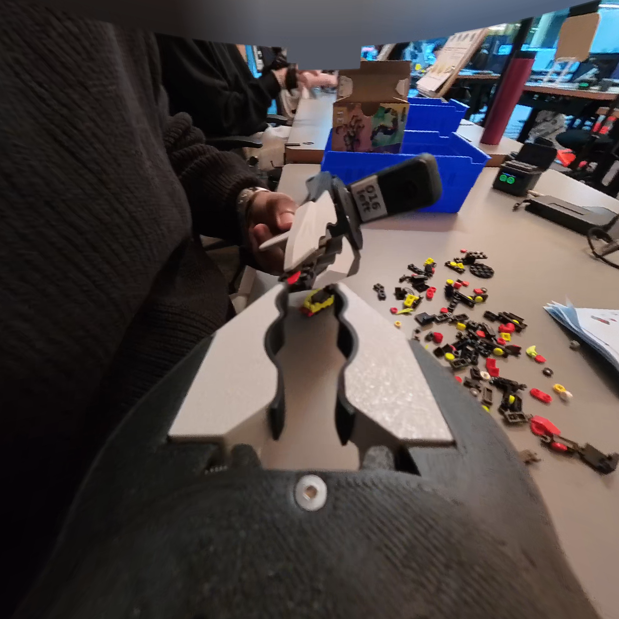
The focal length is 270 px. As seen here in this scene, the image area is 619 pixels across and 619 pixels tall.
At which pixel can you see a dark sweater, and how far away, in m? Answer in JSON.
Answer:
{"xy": [97, 196], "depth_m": 0.129}

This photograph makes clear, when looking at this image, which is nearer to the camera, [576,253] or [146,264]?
[146,264]

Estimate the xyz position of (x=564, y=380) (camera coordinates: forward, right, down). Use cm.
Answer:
(25.6, 24.5, 6.8)

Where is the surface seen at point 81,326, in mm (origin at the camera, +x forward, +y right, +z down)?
(121, -102, 8)

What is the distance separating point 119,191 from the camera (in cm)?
14.1

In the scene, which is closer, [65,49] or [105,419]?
[65,49]

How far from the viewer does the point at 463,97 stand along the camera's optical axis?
3635 millimetres

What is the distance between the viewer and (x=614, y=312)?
0.33 metres

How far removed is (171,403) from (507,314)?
36.2 cm

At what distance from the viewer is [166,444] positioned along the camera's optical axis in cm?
6.2

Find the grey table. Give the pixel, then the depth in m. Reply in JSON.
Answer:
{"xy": [442, 238], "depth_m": 0.459}

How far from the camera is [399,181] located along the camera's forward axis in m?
0.25

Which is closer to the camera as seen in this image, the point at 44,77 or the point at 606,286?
the point at 44,77

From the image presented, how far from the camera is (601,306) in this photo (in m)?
0.33

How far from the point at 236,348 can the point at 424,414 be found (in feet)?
0.20

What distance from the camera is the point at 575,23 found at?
193.8cm

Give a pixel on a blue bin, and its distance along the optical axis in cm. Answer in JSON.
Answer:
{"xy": [452, 175], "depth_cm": 47.2}

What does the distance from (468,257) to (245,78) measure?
112.8 cm

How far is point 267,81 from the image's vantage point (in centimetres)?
105.9

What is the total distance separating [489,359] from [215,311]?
27.3cm

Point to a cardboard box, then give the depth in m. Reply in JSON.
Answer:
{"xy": [369, 124], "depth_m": 0.512}

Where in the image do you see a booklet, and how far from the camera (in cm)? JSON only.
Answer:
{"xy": [600, 331], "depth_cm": 28.1}
